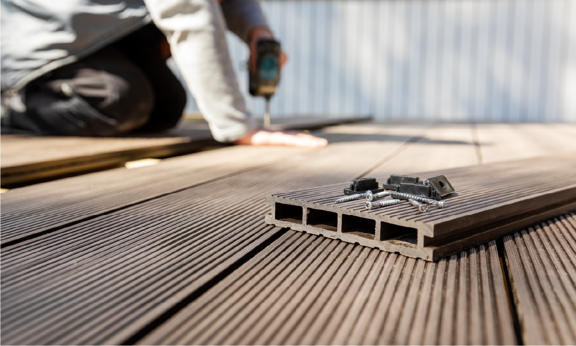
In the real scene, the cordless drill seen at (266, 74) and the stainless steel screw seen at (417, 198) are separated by 867 millimeters, point to point.
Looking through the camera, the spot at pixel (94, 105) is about 1109 millimeters away.
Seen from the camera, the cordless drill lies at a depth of 1383 millimeters.
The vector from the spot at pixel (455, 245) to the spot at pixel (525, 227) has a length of 103 millimeters.
